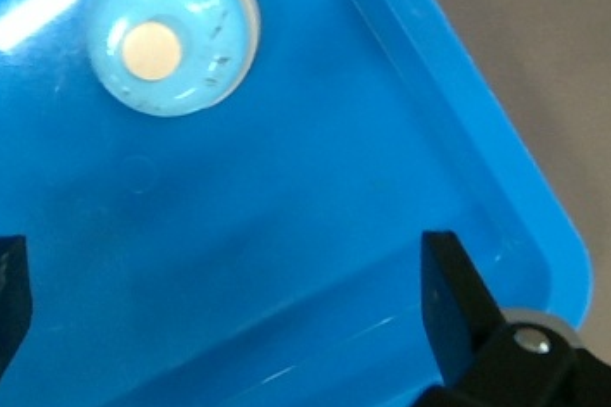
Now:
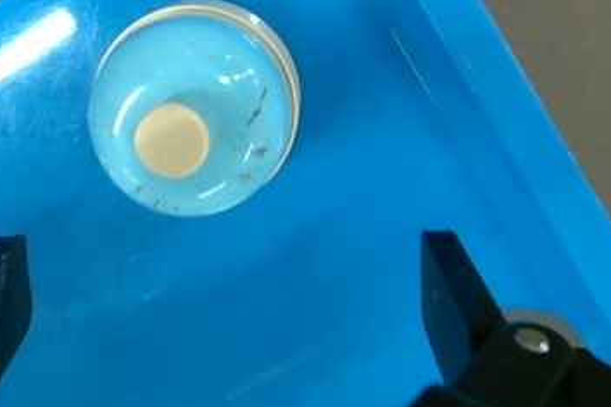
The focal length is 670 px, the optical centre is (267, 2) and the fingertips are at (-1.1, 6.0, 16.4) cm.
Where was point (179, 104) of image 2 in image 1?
[156, 23]
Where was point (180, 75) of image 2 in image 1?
[158, 1]
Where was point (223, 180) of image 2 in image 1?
[194, 84]
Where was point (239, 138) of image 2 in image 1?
[205, 49]
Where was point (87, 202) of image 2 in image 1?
[85, 129]
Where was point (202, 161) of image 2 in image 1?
[176, 67]
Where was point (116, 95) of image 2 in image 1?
[107, 18]
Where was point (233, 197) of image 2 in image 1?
[203, 99]
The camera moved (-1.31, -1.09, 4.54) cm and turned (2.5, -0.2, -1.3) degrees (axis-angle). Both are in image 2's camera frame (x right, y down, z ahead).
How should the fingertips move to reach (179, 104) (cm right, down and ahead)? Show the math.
In image 1: (156, 23)
Lens distortion: small
With the camera's turn undone = (156, 23) rotated by (-2.5, 0.2, 1.3) degrees = (157, 50)
Shift in y = 50 - 104 = -54 px
Pixels from centre = 50 - 2 = 48 px
Depth = (focal length * move down - pixels from centre * move ahead) / shift = (670 * (-1.09) - 48 * 4.54) / (-54) = (-730.3 - 217.92) / (-54) = -948.22 / (-54) = 17.6 cm
Right of the camera = (x - centre x) * depth / focal length = (179 - 267) * 17.6 / 670 = -2.3 cm
Down from the camera = (y - centre y) * depth / focal length = (104 - 2) * 17.6 / 670 = 2.7 cm
From the fingertips = (right, down, depth) - fingertips = (-2.3, 2.7, 17.6) - (-1.1, 6.0, 16.4) = (-1.2, -3.3, 1.2) cm
Between the fingers? no
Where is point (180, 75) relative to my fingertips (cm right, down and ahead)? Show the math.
In image 1: (158, 1)
Lens distortion: small
With the camera's turn undone = (158, 1) rotated by (-2.5, 0.2, 1.3) degrees = (160, 28)
Shift in y = 28 - 75 = -47 px
Pixels from centre = 28 - 2 = 26 px
Depth = (focal length * move down - pixels from centre * move ahead) / shift = (670 * (-1.09) - 26 * 4.54) / (-47) = (-730.3 - 118.04) / (-47) = -848.34 / (-47) = 18.0 cm
Right of the camera = (x - centre x) * depth / focal length = (180 - 267) * 18.0 / 670 = -2.3 cm
Down from the camera = (y - centre y) * depth / focal length = (75 - 2) * 18.0 / 670 = 2.0 cm
From the fingertips = (right, down, depth) - fingertips = (-2.3, 2.0, 18.0) - (-1.1, 6.0, 16.4) = (-1.2, -4.0, 1.6) cm
Between the fingers? no
